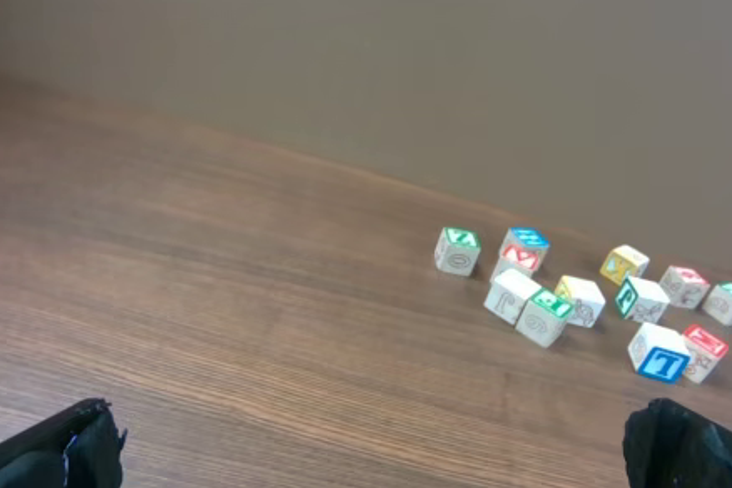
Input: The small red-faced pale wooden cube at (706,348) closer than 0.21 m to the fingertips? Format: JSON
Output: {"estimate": false}
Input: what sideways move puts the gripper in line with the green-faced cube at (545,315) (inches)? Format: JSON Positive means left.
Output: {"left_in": -4.9}
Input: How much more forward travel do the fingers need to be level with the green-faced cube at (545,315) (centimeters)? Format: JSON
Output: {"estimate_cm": 27.1}
